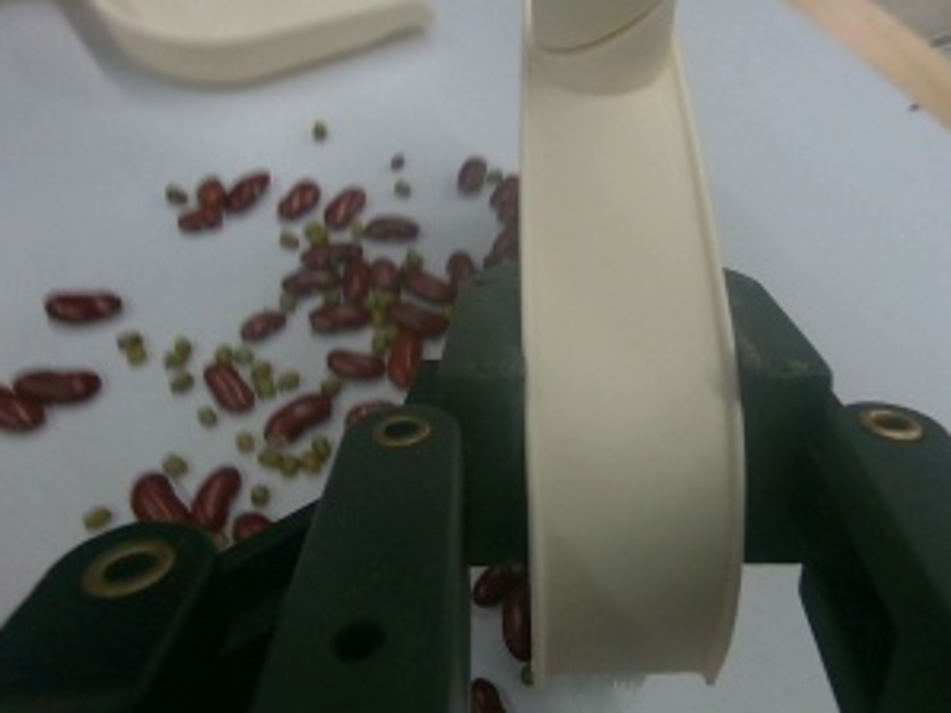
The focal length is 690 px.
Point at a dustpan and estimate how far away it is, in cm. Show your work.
Pixel: (634, 463)
Opposite edges: (522, 317), (726, 312)
Span in pixels = √((726 − 522)² + (317 − 312)²) = 204 px
Physical span ≈ 2.4 cm
Depth = focal length × physical span ÷ span in pixels = 690 × 2.4 ÷ 204 = 8.1 cm
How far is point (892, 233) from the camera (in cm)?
25.7
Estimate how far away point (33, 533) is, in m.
0.14
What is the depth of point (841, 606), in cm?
7.0
